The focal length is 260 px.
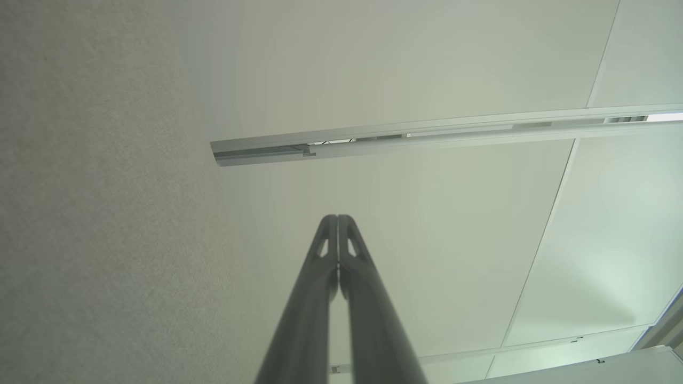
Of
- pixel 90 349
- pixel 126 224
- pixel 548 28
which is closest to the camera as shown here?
pixel 90 349

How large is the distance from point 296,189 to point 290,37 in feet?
1.026

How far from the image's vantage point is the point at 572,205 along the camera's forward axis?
26.59 inches

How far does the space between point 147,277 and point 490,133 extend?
62.9 cm

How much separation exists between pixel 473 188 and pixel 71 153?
2.230 ft

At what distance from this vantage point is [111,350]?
0.526ft

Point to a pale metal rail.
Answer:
[427, 133]

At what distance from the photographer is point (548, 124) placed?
0.559 m

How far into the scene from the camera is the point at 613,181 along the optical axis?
640 millimetres

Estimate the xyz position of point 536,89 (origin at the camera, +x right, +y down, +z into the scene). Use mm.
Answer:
(395, -191, 515)

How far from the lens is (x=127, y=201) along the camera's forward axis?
18.5 centimetres

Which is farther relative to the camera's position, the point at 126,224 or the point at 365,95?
the point at 365,95

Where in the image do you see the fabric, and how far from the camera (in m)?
(80,214), 0.149 m

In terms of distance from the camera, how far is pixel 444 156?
1.963 feet

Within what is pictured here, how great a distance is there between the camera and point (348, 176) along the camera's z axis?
605 millimetres

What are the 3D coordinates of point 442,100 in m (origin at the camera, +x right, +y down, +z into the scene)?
(0.204, -0.169, 0.523)

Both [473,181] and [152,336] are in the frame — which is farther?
[473,181]

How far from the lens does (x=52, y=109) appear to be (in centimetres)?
13.7

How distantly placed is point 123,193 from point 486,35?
0.577 meters
